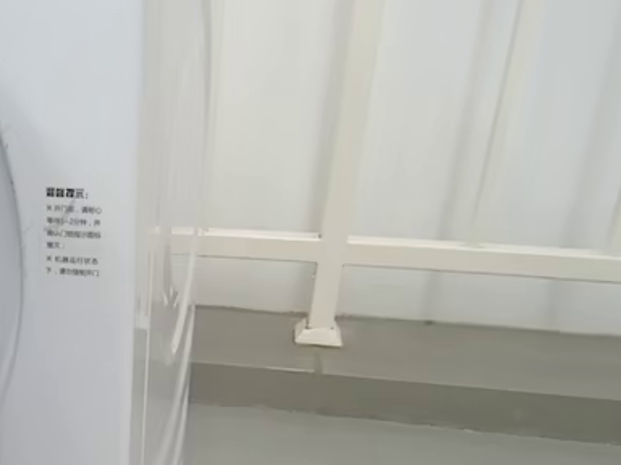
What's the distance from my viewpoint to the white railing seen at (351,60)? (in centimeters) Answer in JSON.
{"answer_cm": 121.7}
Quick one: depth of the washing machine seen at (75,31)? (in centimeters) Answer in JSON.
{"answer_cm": 37.9}
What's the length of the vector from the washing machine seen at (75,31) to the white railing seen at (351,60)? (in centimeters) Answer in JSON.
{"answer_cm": 86.4}
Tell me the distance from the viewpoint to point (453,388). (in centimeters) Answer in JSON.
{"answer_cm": 133.4}
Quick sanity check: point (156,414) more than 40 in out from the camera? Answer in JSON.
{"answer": false}
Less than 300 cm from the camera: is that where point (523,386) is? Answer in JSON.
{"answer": true}
